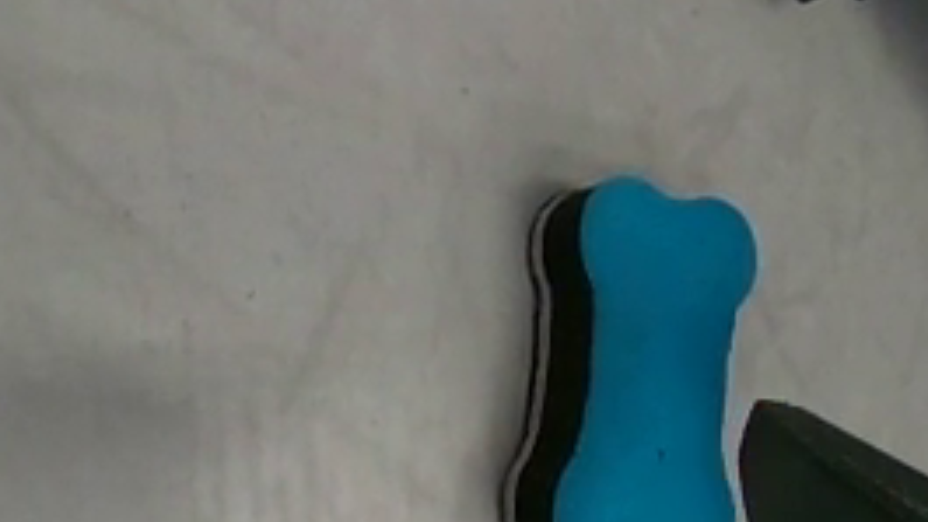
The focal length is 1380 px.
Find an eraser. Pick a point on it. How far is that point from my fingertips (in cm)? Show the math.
Where the fingertips would meet: at (335, 436), depth ≈ 14.9 cm
Eraser: at (642, 380), depth ≈ 24.4 cm
Ahead = object depth - fingertip depth = 24.4 - 14.9 = 9.5 cm
Right of the fingertips ≈ 5.4 cm
Down from the fingertips ≈ 0.1 cm
Total distance = sqrt(ahead^2 + right^2 + down^2) = sqrt(9.5^2 + 5.4^2 + 0.1^2) = 10.9 cm
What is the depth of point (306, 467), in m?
0.241
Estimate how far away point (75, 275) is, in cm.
22.7
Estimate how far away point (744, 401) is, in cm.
27.9
